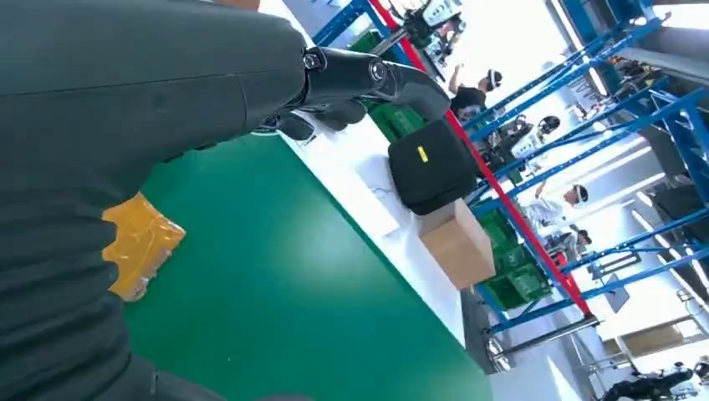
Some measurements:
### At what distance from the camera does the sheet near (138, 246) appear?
Around 336 millimetres

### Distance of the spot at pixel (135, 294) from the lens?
Around 335 millimetres

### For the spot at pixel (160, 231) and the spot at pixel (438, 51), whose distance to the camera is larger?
The spot at pixel (438, 51)

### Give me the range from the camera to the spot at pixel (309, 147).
Around 752 millimetres

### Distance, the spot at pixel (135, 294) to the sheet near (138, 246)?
Around 46 millimetres

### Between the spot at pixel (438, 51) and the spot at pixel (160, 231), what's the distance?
Around 4027 millimetres

